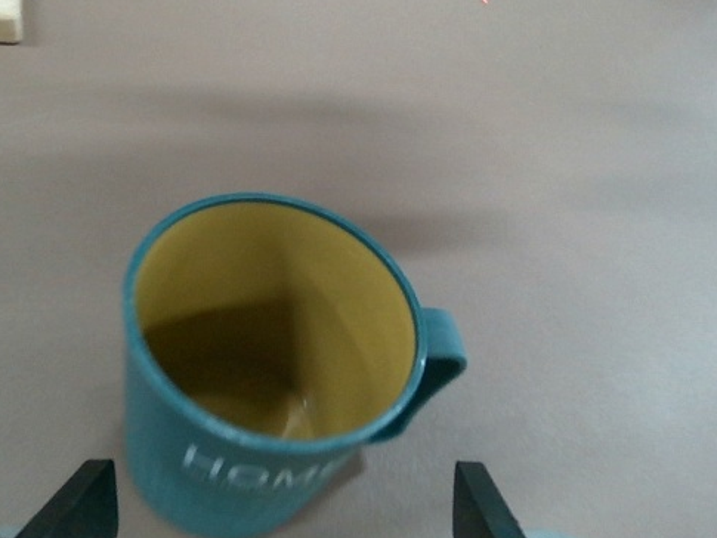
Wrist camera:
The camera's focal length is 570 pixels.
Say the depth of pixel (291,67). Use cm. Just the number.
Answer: 39.9
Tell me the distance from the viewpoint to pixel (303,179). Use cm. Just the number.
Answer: 33.0
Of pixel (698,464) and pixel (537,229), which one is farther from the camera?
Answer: pixel (537,229)
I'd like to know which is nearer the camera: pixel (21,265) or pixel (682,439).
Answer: pixel (21,265)
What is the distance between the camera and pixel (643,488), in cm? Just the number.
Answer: 27.0
